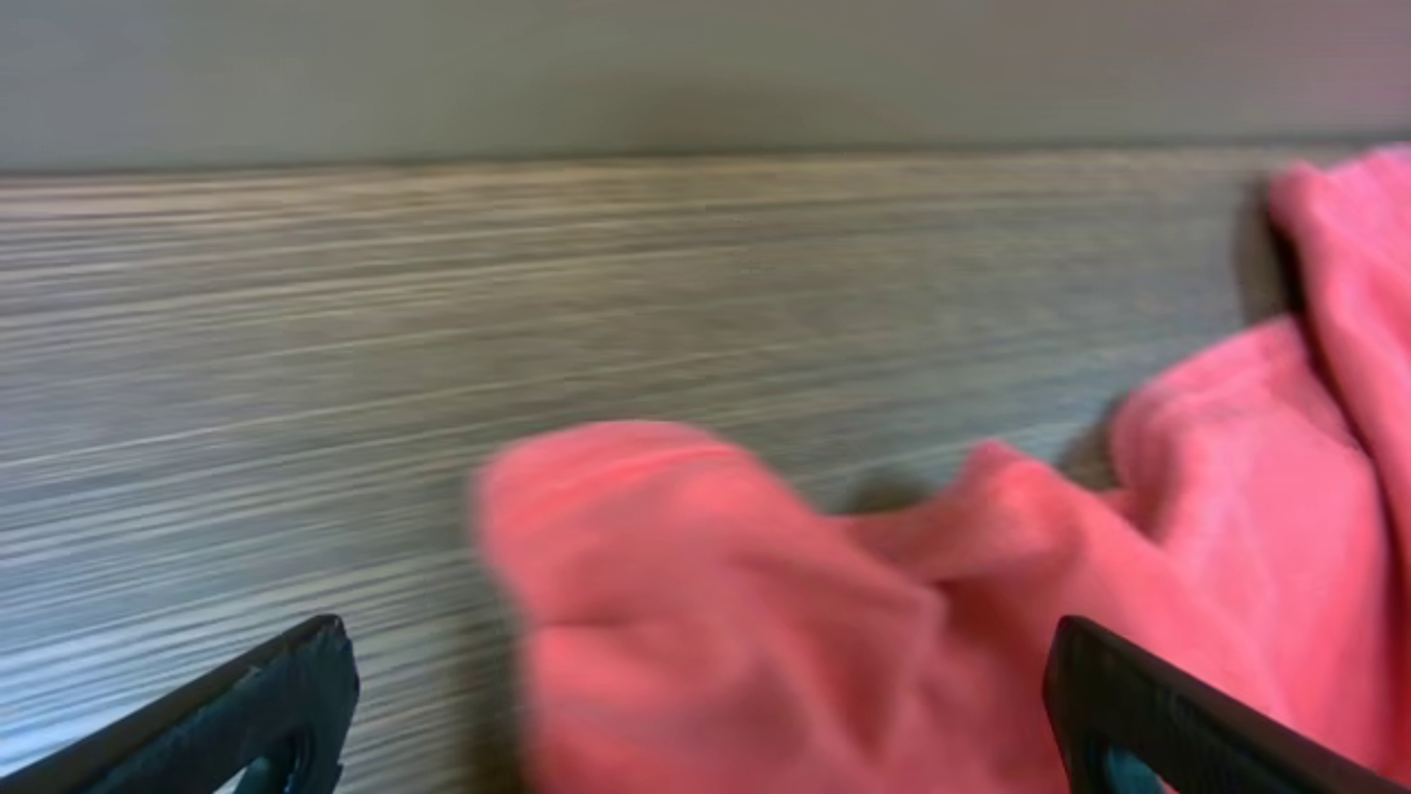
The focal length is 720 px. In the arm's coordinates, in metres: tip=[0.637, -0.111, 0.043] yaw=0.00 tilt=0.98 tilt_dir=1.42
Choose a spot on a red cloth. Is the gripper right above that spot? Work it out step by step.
Red cloth: at (777, 649)
Going straight down, the gripper lands at: (656, 686)
Gap right in the picture: about 0.022 m
Gap up in the picture: about 0.007 m
Picture right, in the arm's axes = (cos(yaw), sin(yaw)) = (cos(0.00), sin(0.00)) = (1.000, 0.000)
Picture up, in the arm's axes = (-sin(yaw), cos(yaw)) = (0.000, 1.000)
Move = gap right * picture right + gap up * picture up = 0.022 * (1.000, 0.000) + 0.007 * (0.000, 1.000) = (0.022, 0.007) m
Target = tip + move = (0.637, -0.111) + (0.022, 0.007) = (0.659, -0.104) m
Distance to move = sqrt(0.022^2 + 0.007^2) = 0.023 m
Lined up (within 0.02 m)? 0.023 >= 0.02, so no
